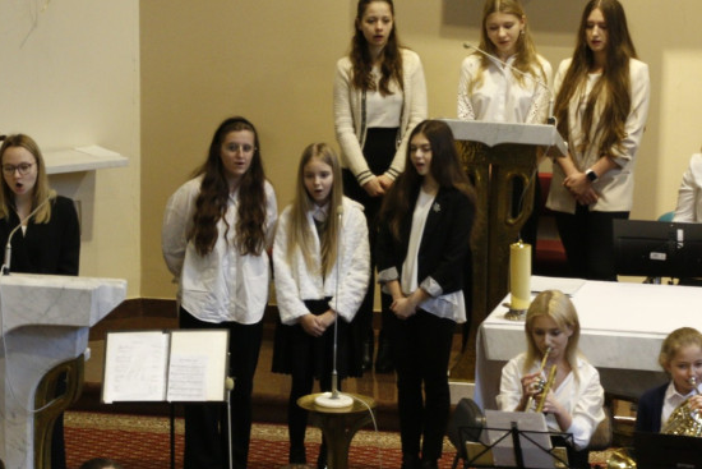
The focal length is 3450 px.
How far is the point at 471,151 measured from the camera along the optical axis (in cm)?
1601

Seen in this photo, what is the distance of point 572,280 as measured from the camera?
14.9m

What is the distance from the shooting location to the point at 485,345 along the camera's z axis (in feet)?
43.4

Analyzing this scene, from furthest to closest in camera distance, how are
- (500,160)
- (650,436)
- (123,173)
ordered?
(123,173), (500,160), (650,436)

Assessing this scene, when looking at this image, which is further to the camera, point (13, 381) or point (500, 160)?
point (500, 160)

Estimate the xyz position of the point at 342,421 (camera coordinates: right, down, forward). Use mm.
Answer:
(-31, 709, 13107)

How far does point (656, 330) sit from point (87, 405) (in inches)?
174

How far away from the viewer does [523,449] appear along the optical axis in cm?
1183

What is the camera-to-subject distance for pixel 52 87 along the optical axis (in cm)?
1866

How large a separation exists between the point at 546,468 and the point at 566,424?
22 centimetres

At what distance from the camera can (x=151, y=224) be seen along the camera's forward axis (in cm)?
1970

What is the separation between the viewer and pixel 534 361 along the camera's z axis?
40.6ft

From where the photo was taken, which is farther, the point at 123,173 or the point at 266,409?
the point at 123,173

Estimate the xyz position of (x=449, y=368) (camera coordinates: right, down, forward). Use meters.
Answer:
(0.47, 0.63, 16.28)

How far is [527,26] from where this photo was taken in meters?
17.9

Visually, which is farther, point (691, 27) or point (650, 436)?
point (691, 27)

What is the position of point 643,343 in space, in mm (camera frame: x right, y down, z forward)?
(1095, 406, 12916)

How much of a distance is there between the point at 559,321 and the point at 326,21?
692 centimetres

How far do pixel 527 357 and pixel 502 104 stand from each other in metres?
4.30

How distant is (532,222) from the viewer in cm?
1720

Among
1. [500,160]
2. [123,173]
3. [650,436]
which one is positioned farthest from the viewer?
[123,173]

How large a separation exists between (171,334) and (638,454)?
1841mm

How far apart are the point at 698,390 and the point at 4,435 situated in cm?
247
